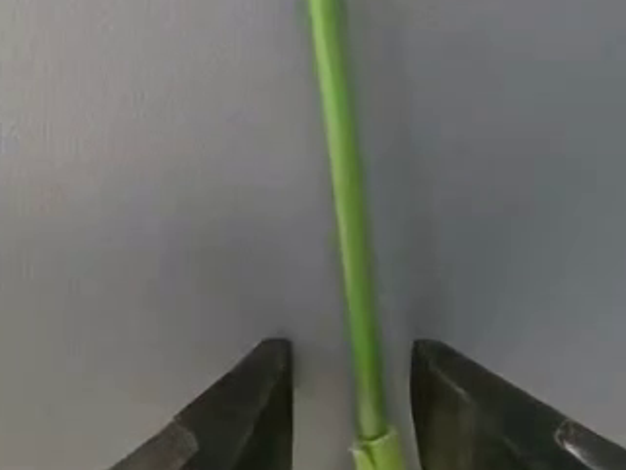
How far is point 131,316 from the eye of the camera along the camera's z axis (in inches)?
3.68

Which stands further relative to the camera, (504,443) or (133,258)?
(133,258)

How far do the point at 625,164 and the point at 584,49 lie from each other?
0.063 feet

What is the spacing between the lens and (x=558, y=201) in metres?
0.098

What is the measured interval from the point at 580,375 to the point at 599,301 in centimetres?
1.4

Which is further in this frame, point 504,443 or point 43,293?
point 43,293

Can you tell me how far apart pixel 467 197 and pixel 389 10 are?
0.029 metres

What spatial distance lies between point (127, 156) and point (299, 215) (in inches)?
1.01

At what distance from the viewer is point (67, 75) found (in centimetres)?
8.3

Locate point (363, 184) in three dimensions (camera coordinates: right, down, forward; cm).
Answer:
(0.7, -0.7, 9.2)

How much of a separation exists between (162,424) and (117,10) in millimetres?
62

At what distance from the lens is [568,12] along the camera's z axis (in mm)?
90

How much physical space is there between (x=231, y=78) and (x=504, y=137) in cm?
4.0

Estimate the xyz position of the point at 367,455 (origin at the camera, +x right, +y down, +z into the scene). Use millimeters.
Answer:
(9, 36, 101)

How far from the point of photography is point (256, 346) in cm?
9.7

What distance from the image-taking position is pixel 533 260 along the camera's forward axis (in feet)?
0.329

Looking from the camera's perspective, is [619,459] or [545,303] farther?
[545,303]

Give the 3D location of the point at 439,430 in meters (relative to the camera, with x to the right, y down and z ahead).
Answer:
(0.018, 0.027, 0.088)

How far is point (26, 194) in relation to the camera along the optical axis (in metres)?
0.086

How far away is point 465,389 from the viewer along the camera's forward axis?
0.083m

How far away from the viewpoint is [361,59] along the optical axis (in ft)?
0.287
